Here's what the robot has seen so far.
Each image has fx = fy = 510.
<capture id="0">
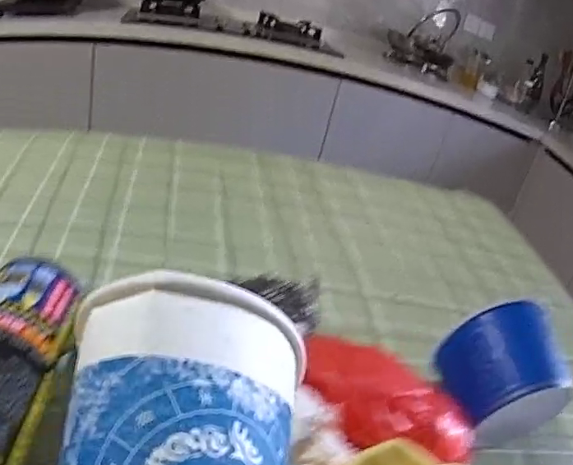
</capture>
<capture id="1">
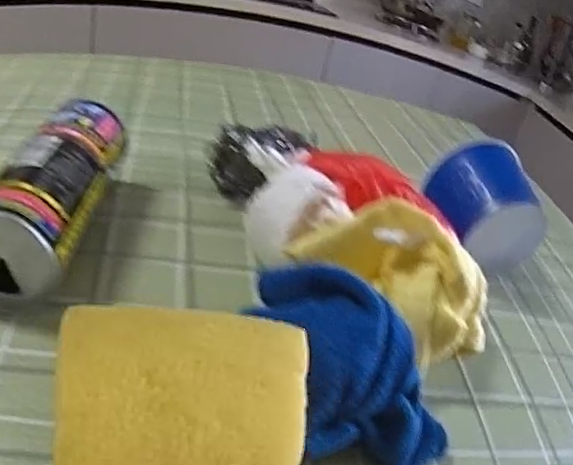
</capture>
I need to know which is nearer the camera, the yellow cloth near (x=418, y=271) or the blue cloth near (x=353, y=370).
blue cloth
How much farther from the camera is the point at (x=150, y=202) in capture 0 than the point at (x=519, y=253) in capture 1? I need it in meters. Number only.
0.08
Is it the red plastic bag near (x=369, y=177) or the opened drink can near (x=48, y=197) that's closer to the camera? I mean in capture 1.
opened drink can
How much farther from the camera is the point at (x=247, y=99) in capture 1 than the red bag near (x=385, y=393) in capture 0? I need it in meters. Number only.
0.28
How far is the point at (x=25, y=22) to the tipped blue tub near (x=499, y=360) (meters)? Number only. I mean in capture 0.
1.64
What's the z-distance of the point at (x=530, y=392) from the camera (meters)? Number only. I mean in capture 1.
0.25
